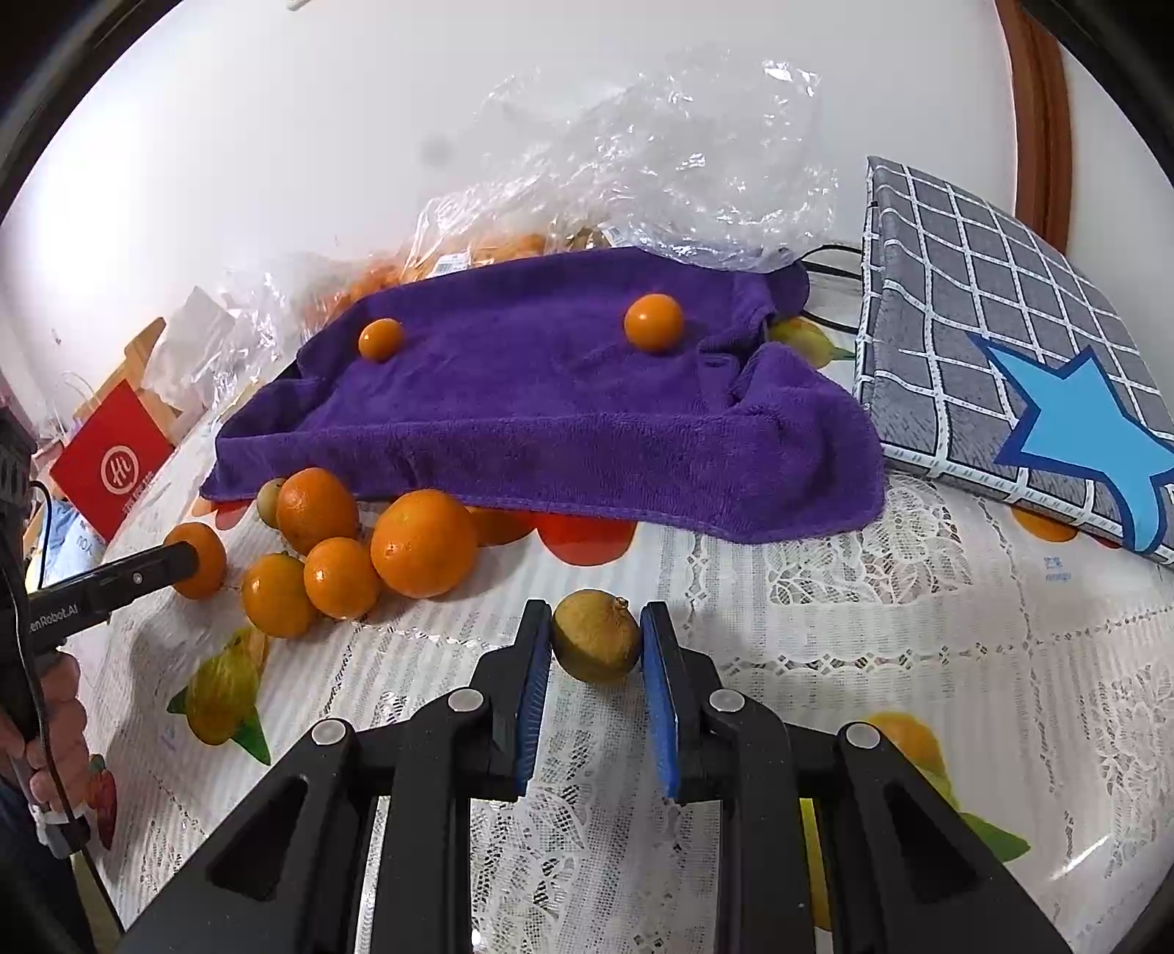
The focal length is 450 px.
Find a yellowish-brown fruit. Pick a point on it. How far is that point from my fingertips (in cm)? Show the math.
Where the fingertips would meet: pixel (599, 624), depth: about 12.9 cm
Yellowish-brown fruit: pixel (595, 635), depth: about 10.5 cm
Forward = object depth - fingertip depth = 10.5 - 12.9 = -2.4 cm
Right of the fingertips: about -0.1 cm
Down from the fingertips: about -0.4 cm
Total distance = sqrt(forward^2 + right^2 + down^2) = sqrt((-2.4)^2 + (-0.1)^2 + (-0.4)^2) = 2.4 cm
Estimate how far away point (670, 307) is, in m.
0.22
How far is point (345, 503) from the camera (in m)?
0.17
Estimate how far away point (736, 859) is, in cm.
4.2
